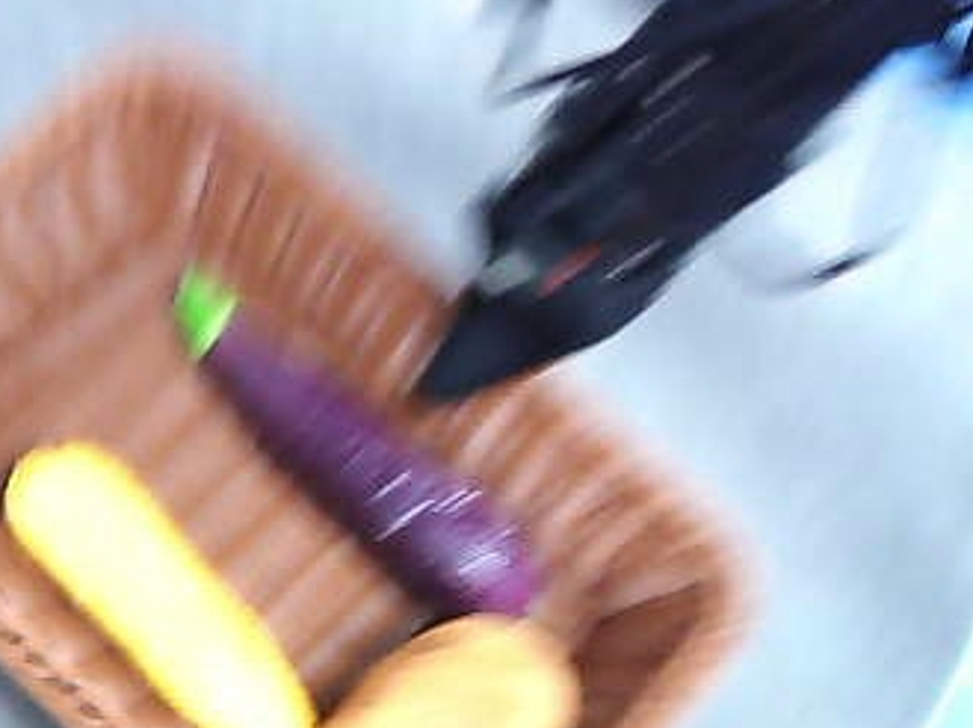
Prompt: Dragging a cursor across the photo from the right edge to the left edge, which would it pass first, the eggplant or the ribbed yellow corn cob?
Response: the eggplant

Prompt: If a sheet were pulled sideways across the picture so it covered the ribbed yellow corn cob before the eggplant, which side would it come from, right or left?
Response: left

